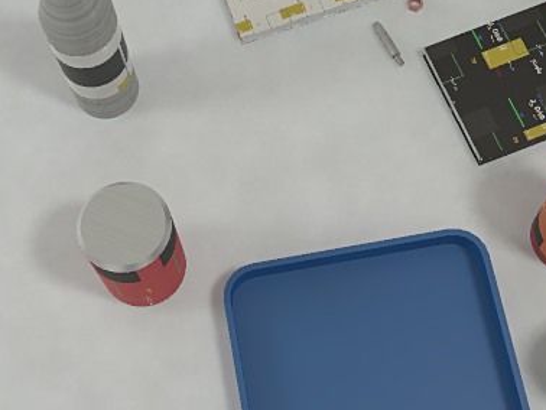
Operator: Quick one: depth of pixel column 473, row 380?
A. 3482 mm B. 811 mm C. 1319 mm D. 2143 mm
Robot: B
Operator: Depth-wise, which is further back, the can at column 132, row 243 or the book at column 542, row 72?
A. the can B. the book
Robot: B
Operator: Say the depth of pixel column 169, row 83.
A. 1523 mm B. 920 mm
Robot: B
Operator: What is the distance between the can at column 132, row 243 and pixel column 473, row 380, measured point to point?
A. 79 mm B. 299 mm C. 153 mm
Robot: B
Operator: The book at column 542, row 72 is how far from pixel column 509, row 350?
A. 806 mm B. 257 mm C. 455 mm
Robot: B
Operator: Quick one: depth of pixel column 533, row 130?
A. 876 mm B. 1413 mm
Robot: A
